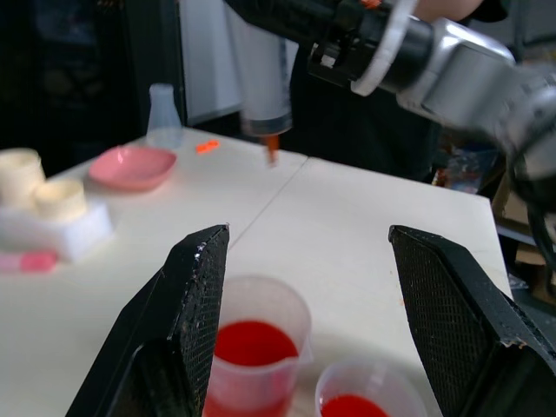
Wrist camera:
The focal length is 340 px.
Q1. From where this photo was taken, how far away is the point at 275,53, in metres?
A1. 0.223 metres.

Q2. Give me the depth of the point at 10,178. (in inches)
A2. 17.2 inches.

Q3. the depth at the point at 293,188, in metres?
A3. 0.683 metres.

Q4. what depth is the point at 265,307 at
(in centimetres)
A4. 32.1 centimetres.

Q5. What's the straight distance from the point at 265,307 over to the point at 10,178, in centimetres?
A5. 37.7 centimetres.

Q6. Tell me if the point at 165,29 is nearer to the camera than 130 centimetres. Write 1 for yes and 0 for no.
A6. 1

